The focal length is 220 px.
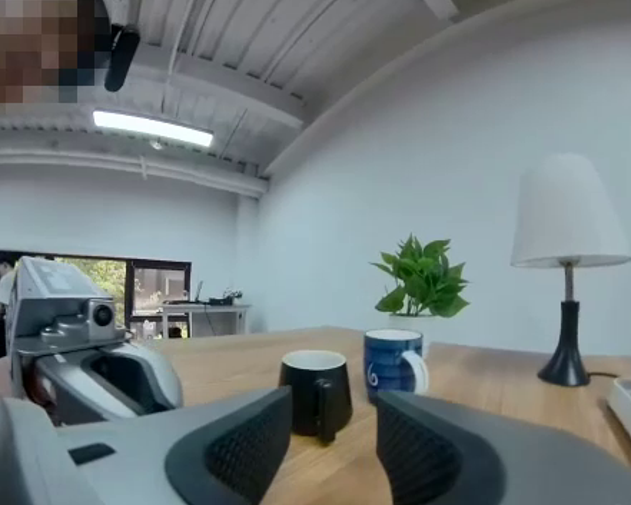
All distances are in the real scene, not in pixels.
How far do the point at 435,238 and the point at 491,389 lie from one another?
3.201 feet

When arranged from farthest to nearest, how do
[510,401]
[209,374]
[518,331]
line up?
[518,331] > [209,374] > [510,401]

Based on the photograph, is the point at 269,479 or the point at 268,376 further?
the point at 268,376

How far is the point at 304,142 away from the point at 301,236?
1.103 meters

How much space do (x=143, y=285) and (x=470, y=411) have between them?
347.5 cm

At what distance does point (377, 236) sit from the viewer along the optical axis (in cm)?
138.8

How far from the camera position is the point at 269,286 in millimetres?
2503

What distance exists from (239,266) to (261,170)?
4.610 feet

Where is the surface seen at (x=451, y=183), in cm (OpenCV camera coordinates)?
(72.2, -39.3, 103.4)

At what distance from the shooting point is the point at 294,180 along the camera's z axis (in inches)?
93.54

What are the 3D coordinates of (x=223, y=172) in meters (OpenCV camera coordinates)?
(-1.216, -1.083, 2.771)

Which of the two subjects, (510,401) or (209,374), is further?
(209,374)

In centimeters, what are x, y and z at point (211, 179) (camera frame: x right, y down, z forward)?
(-136.5, -97.7, 270.6)

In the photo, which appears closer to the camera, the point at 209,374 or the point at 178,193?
the point at 209,374

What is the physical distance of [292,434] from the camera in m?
0.170

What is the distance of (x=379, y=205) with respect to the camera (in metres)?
1.400

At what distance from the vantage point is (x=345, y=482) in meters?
0.104

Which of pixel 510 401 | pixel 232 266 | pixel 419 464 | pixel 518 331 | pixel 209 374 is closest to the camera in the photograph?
pixel 419 464

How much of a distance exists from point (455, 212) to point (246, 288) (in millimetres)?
2631

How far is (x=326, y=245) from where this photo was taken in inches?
69.92

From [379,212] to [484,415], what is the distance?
1.430m

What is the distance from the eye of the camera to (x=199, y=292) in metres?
2.649

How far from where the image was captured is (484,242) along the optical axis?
865mm
